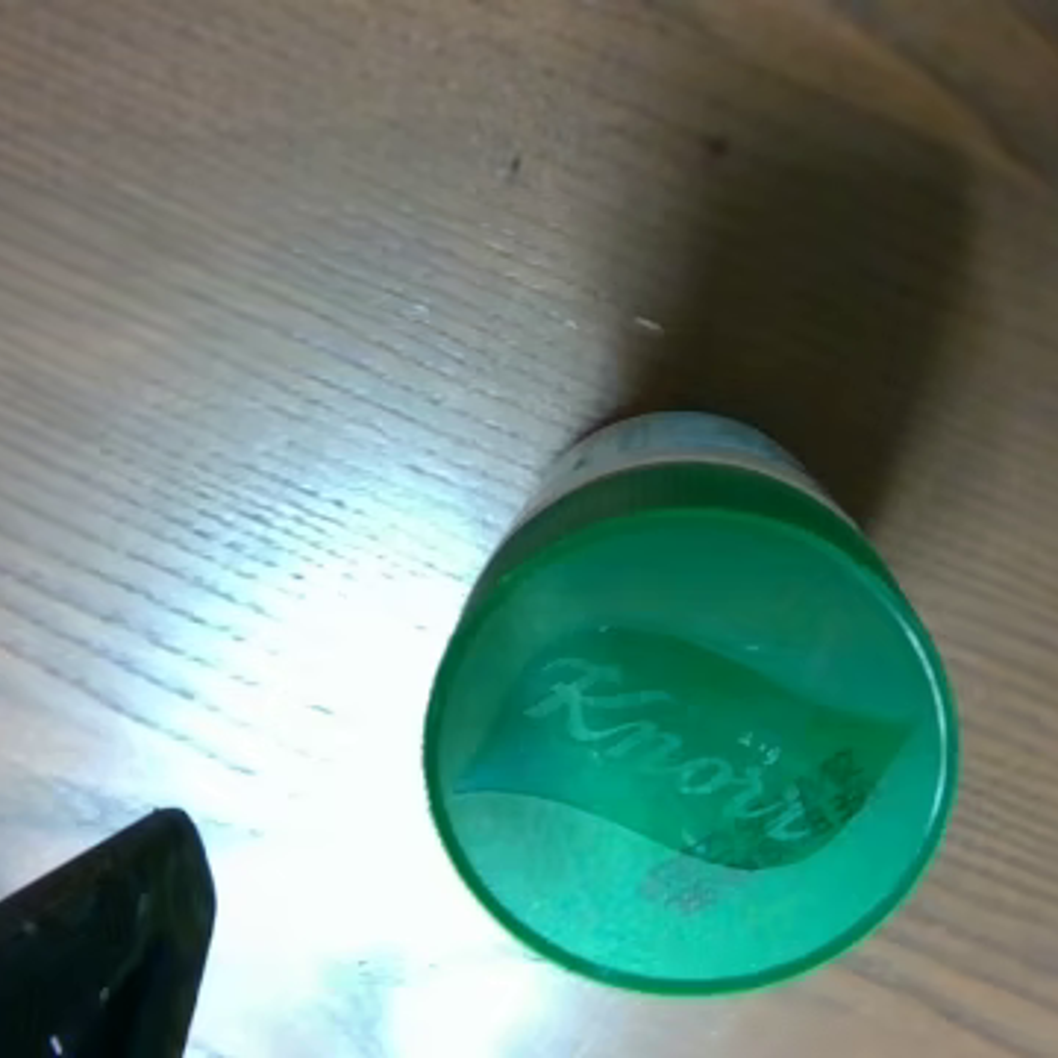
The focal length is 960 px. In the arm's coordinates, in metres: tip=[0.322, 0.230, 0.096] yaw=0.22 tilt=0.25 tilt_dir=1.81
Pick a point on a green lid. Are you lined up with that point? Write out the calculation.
Green lid: at (695, 739)
Spot straight below the gripper: (655, 785)
Gap right in the picture ~ 0.004 m
Gap up in the picture ~ 0.006 m
Picture right, in the arm's axes = (cos(yaw), sin(yaw)) = (cos(0.22), sin(0.22)) = (0.976, 0.218)
Picture up, in the arm's axes = (-sin(yaw), cos(yaw)) = (-0.218, 0.976)
Move = gap right * picture right + gap up * picture up = 0.004 * (0.976, 0.218) + 0.006 * (-0.218, 0.976) = (0.003, 0.007) m
Goal = tip + move = (0.322, 0.230) + (0.003, 0.007) = (0.325, 0.237) m
Length of the move = sqrt(0.003**2 + 0.007**2) = 0.008 m
Lined up (within 0.02 m)? 0.008 < 0.02, so yes
